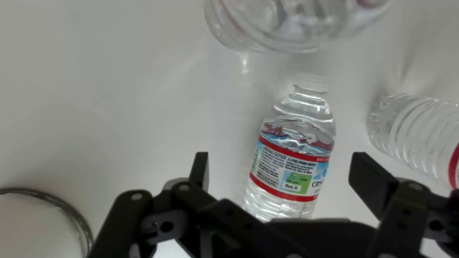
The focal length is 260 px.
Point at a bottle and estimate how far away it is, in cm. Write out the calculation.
Pixel: (413, 121)
Edge pixels: (409, 166), (423, 97)
Apparent size = sqrt((423 - 409)^2 + (166 - 97)^2) = 70 px
True size: about 5.7 cm
Distance = focal length * true size / apparent size = 260 * 5.7 / 70 = 21.2 cm
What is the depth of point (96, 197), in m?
0.262
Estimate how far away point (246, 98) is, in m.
0.247
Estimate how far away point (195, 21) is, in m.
0.222
